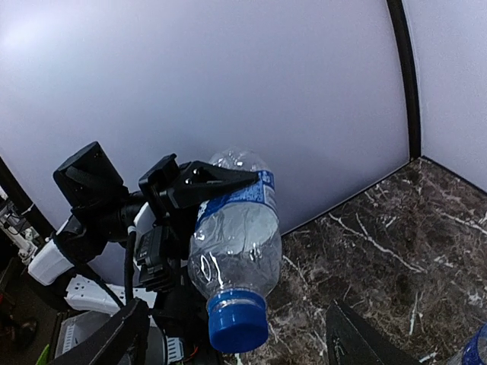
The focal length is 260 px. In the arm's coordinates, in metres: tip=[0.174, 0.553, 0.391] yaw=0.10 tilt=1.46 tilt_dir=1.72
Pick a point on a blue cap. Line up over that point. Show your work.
Blue cap: at (237, 322)
Where the gripper would land: (261, 342)
Offset right in the picture ~ -0.007 m
Offset up in the picture ~ 0.007 m
Picture right, in the arm's axes = (cos(yaw), sin(yaw)) = (cos(0.10), sin(0.10)) = (0.995, 0.100)
Picture up, in the arm's axes = (-sin(yaw), cos(yaw)) = (-0.100, 0.995)
Move = offset right * picture right + offset up * picture up = -0.007 * (0.995, 0.100) + 0.007 * (-0.100, 0.995) = (-0.008, 0.006) m
Goal = tip + move = (0.174, 0.553) + (-0.008, 0.006) = (0.166, 0.559) m
Distance to move = sqrt((-0.008)**2 + 0.006**2) = 0.010 m
Lined up before moving (within 0.02 m)? 0.010 < 0.02, so yes
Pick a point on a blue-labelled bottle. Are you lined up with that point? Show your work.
Blue-labelled bottle: at (236, 250)
Where the gripper would land: (261, 342)
Offset right in the picture ~ -0.009 m
Offset up in the picture ~ 0.054 m
Picture right, in the arm's axes = (cos(yaw), sin(yaw)) = (cos(0.10), sin(0.10)) = (0.995, 0.100)
Picture up, in the arm's axes = (-sin(yaw), cos(yaw)) = (-0.100, 0.995)
Move = offset right * picture right + offset up * picture up = -0.009 * (0.995, 0.100) + 0.054 * (-0.100, 0.995) = (-0.014, 0.053) m
Goal = tip + move = (0.174, 0.553) + (-0.014, 0.053) = (0.160, 0.606) m
Distance to move = sqrt((-0.014)**2 + 0.053**2) = 0.055 m
Lined up (within 0.02 m)? 0.055 >= 0.02, so no
